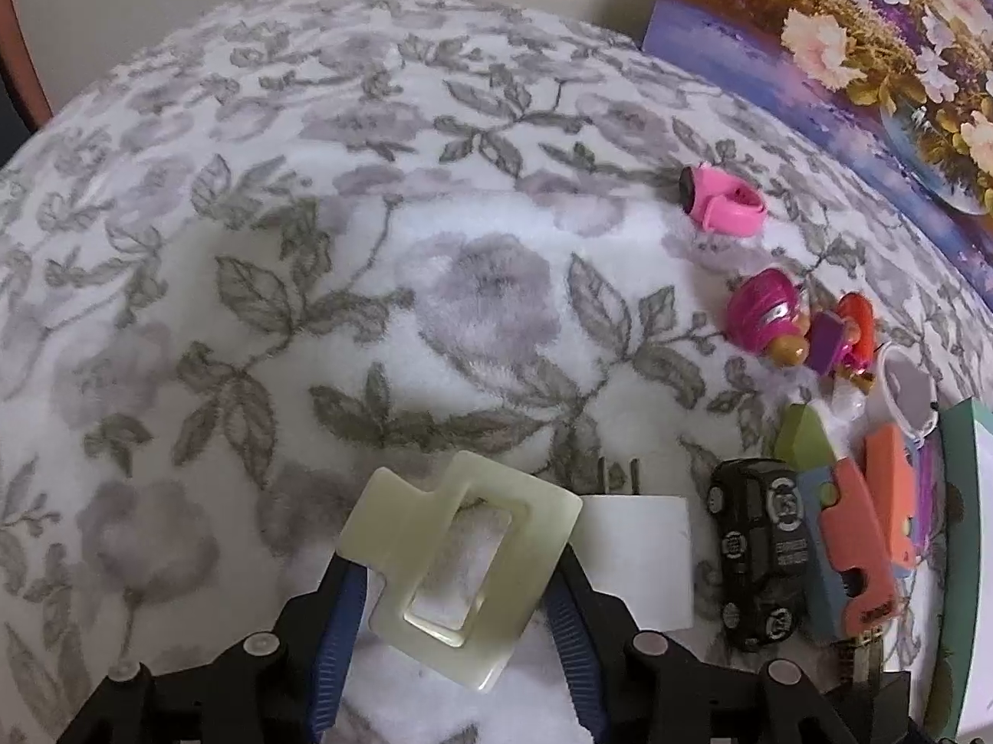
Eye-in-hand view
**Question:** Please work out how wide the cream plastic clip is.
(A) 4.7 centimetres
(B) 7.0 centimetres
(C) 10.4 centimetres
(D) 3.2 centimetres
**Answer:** (A) 4.7 centimetres

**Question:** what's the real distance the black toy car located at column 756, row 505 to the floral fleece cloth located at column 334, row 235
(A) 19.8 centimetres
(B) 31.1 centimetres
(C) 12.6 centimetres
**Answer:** (A) 19.8 centimetres

